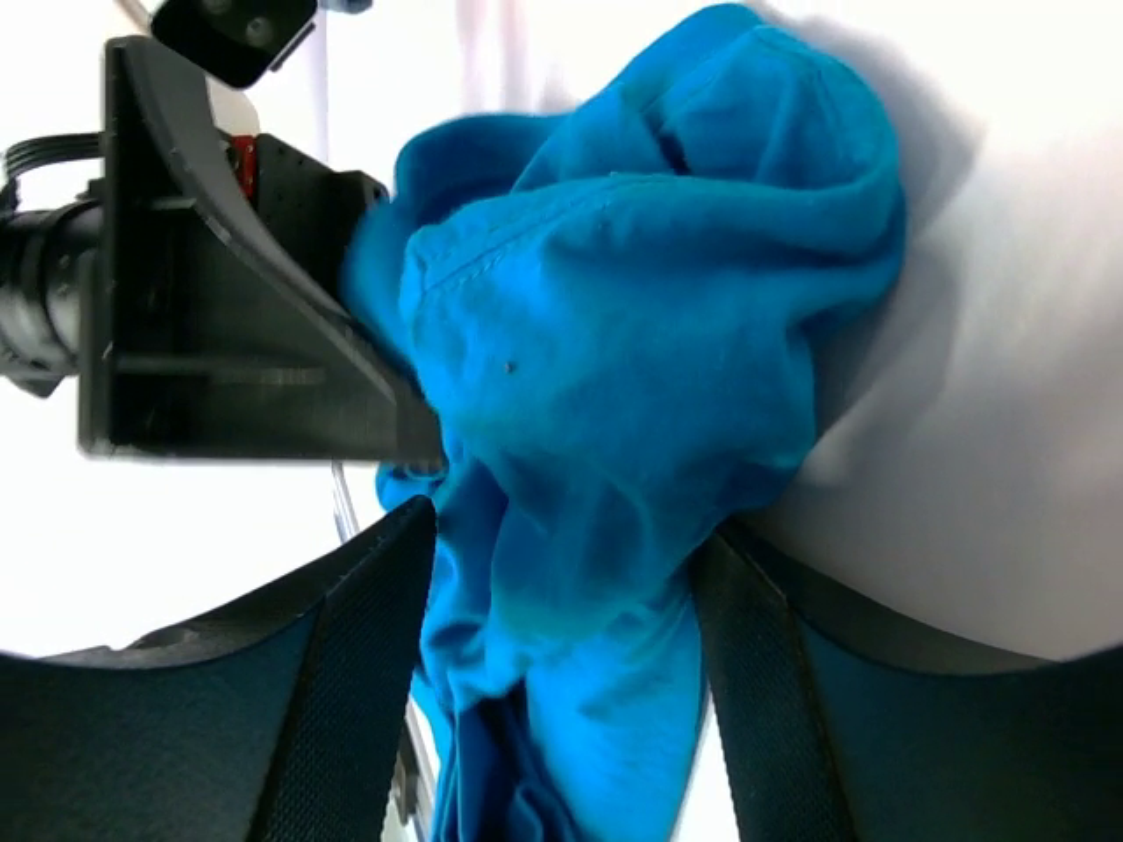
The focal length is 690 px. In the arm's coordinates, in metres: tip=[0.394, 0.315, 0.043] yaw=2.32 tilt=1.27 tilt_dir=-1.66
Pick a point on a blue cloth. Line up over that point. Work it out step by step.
Blue cloth: at (650, 316)
Where the gripper would land: (703, 485)
Offset right in the image ≈ 0.050 m (as if seen from straight overhead; perspective puts the point's pixel left of the landing spot)
Offset up in the image ≈ 0.037 m
Image right, in the arm's axes = (cos(yaw), sin(yaw)) = (cos(2.32), sin(2.32)) = (-0.681, 0.732)
Image up, in the arm's axes = (-sin(yaw), cos(yaw)) = (-0.732, -0.681)
Move = offset right × image right + offset up × image up = 0.050 × (-0.681, 0.732) + 0.037 × (-0.732, -0.681) = (-0.061, 0.011) m
New position = tip + move = (0.394, 0.315) + (-0.061, 0.011) = (0.333, 0.326) m
Length of the move = √((-0.061)² + 0.011²) = 0.062 m
Lined up before moving (within 0.02 m)? 0.062 ≥ 0.02, so no
